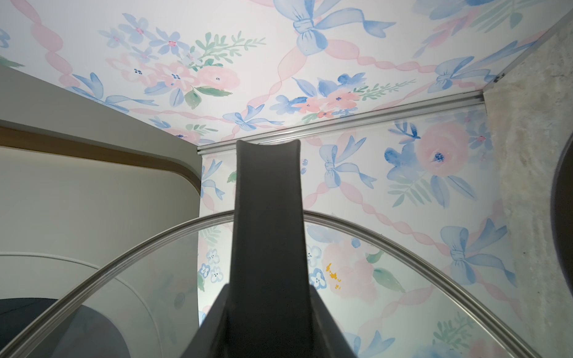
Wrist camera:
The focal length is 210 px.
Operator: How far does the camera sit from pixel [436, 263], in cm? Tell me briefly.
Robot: Pixel [436, 263] lies at roughly 60.8 centimetres from the camera.
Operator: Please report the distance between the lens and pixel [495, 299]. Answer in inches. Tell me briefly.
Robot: The range from the camera to pixel [495, 299] is 22.2 inches.
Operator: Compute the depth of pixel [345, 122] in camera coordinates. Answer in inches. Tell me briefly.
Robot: The camera is separated from pixel [345, 122] by 27.6 inches.
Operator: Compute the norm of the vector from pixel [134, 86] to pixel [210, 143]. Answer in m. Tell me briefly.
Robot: Taking depth into account, pixel [134, 86] and pixel [210, 143] are 0.408 metres apart.
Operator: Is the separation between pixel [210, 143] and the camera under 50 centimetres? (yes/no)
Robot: no
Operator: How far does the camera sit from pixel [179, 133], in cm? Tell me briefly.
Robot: Pixel [179, 133] lies at roughly 76.2 centimetres from the camera.
